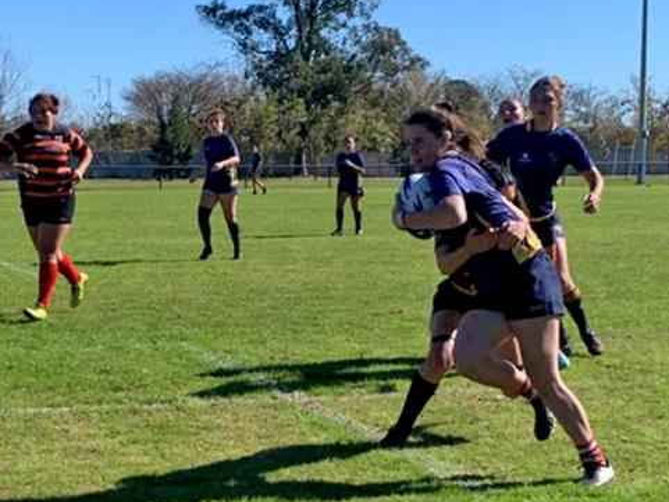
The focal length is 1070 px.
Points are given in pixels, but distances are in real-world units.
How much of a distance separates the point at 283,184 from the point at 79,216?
1041 inches

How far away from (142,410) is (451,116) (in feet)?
8.48

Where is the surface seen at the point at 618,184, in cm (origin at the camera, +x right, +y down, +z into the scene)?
(1300, -307, 5044)

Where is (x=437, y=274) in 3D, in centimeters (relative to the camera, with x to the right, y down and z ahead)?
(126, 29, 1331)

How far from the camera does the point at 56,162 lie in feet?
31.5

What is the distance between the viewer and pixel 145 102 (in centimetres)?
7304

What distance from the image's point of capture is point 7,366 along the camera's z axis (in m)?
7.43

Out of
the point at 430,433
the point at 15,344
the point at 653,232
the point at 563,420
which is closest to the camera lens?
the point at 563,420

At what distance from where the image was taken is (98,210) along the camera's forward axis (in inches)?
1090

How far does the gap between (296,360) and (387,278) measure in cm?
515

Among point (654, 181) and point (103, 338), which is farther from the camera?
point (654, 181)

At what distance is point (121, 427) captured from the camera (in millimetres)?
5938

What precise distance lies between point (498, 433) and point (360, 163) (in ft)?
49.1

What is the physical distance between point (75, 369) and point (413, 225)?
3.51 m

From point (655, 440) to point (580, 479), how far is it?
3.02 ft

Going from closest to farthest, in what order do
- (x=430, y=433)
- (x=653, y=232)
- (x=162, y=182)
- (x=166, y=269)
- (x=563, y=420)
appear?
(x=563, y=420), (x=430, y=433), (x=166, y=269), (x=653, y=232), (x=162, y=182)

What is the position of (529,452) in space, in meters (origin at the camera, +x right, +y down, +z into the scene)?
(0.99, 1.03, 5.56)

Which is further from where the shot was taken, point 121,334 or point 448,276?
point 121,334

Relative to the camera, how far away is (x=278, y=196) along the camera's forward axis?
121 feet

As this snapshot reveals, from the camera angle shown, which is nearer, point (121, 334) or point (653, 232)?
point (121, 334)

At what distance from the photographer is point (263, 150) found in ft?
213

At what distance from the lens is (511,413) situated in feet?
20.8

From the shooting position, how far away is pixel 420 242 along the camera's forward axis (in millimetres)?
17554
